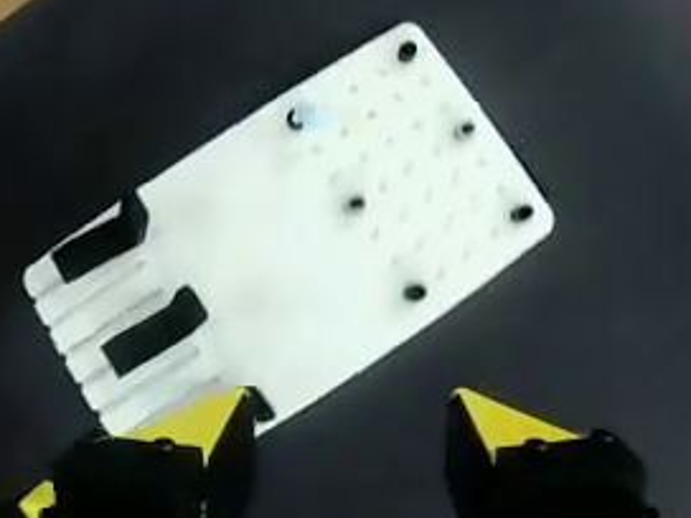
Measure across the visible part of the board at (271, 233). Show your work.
Physical span: about 16.0 cm
Edge pixels: (209, 140), (362, 368)
Span in the image = sqrt((362 - 209)^2 + (368 - 140)^2) = 275 px
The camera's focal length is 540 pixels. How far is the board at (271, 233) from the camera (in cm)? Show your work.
Depth = focal length * physical span / span in the image = 540 * 16.0 / 275 = 31.4 cm
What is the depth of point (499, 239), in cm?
31.6
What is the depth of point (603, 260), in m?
0.325
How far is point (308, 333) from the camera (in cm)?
29.6
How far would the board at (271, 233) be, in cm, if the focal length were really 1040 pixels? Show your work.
Depth = focal length * physical span / span in the image = 1040 * 16.0 / 275 = 60.5 cm
